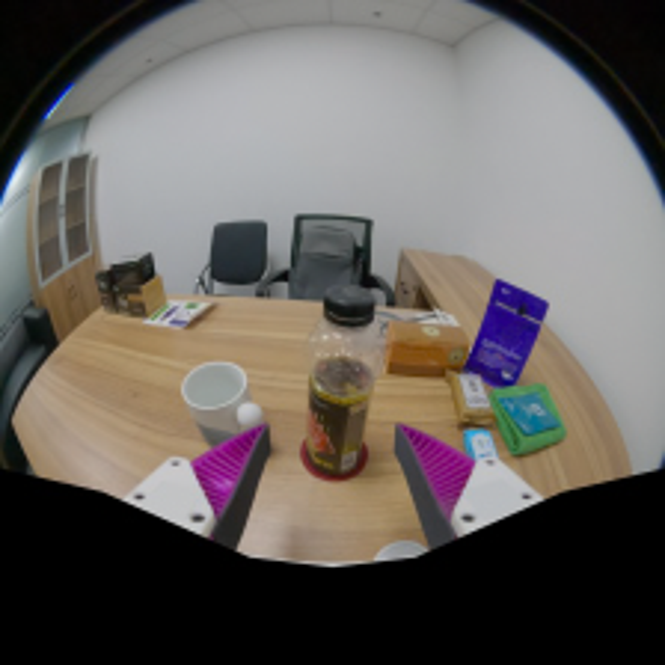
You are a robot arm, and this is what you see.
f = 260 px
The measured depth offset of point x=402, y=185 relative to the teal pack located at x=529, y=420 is 111 centimeters.
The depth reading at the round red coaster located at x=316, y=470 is 29 centimeters.
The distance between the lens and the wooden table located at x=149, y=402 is 35 centimeters.
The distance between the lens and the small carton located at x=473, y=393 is 38 centimeters.
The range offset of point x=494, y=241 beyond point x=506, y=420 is 77 centimeters.
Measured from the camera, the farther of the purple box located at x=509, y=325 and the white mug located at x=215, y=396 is the purple box.
